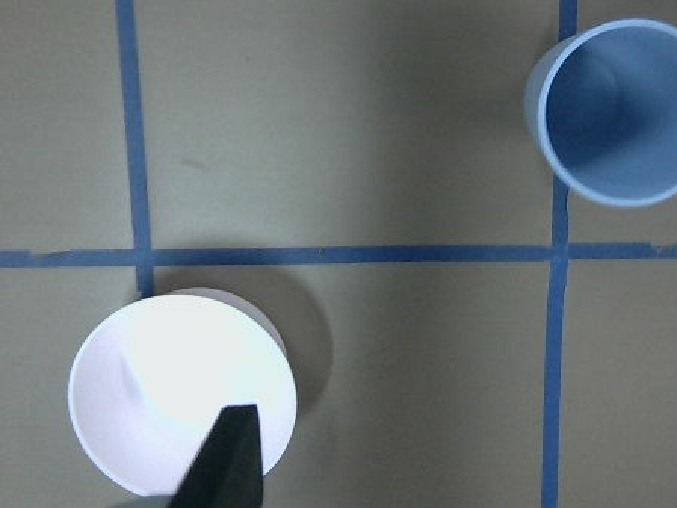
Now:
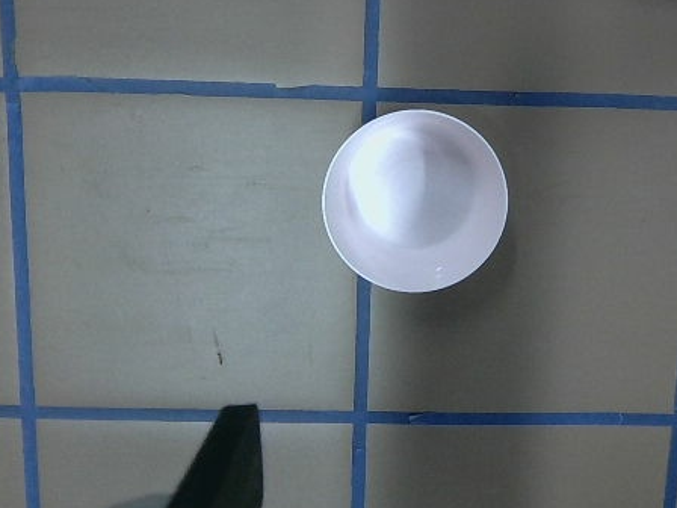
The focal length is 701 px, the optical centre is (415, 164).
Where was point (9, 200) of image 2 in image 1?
out of view
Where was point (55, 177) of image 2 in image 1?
out of view
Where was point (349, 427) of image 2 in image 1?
out of view
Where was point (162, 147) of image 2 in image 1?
out of view
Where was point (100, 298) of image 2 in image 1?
out of view
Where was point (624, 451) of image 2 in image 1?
out of view
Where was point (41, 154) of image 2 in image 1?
out of view
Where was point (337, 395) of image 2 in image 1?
out of view
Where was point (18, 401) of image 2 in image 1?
out of view
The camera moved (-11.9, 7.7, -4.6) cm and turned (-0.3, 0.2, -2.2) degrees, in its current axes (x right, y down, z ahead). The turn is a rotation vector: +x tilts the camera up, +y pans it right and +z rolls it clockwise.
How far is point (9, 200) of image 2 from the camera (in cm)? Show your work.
Match in image 1: out of view, so can't triangulate
Estimated depth ≈ 48.4 cm
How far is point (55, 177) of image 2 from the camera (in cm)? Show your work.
Match in image 1: out of view, so can't triangulate
Estimated depth ≈ 48.3 cm
